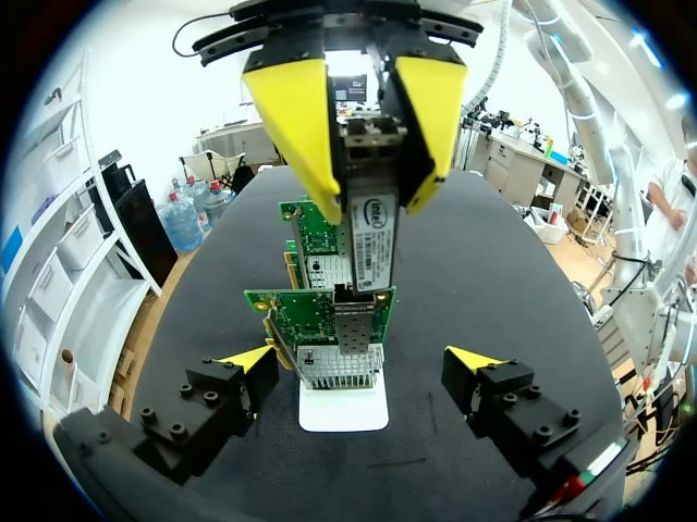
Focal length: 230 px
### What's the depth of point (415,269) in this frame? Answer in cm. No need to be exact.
32 centimeters

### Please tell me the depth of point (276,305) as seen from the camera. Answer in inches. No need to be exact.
4 inches

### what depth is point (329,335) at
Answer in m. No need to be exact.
0.12 meters

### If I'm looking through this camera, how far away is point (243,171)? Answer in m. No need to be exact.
1.83 meters

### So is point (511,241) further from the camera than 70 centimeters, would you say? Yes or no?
No

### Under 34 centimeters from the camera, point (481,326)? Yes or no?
Yes

